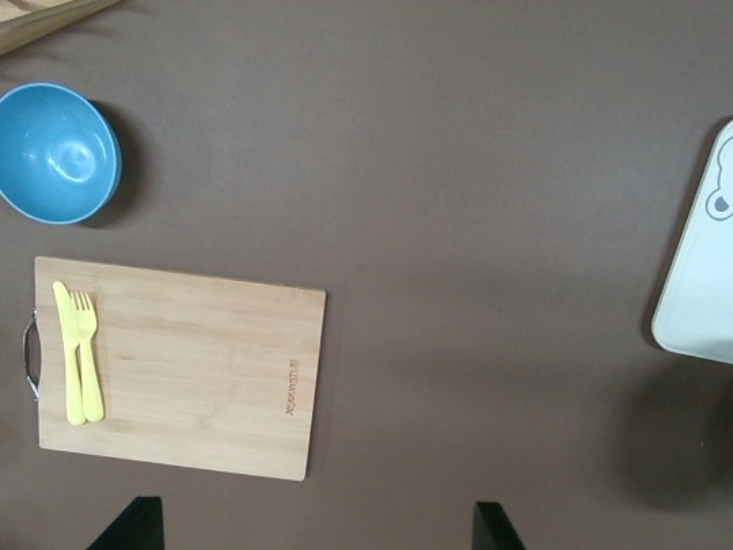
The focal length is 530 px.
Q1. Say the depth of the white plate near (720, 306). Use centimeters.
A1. 60.1

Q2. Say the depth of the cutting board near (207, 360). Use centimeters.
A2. 61.5

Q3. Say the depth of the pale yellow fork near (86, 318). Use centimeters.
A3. 60.0

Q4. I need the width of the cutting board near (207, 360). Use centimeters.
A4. 32.6

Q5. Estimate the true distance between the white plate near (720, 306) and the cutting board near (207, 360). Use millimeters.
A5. 597

